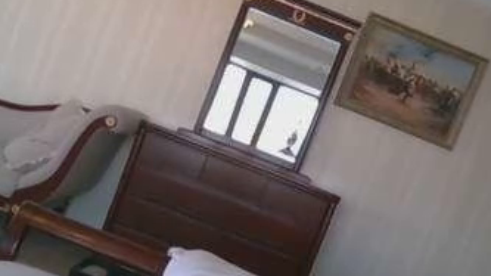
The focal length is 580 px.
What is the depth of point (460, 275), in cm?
370.7
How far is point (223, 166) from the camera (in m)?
3.149
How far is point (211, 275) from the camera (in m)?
1.521
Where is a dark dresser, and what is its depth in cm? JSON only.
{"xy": [190, 192], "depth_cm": 315.2}
